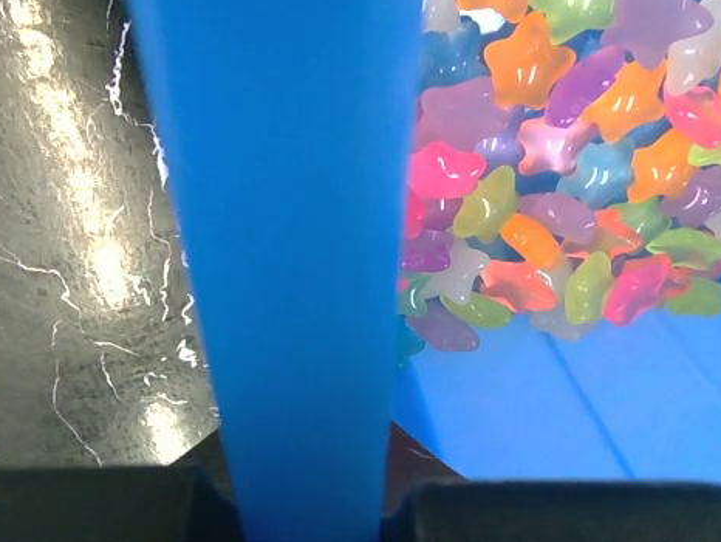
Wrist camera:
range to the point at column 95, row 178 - 19.2 cm
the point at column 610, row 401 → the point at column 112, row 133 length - 16.8 cm
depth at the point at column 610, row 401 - 16.7 cm
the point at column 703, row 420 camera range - 16.3 cm
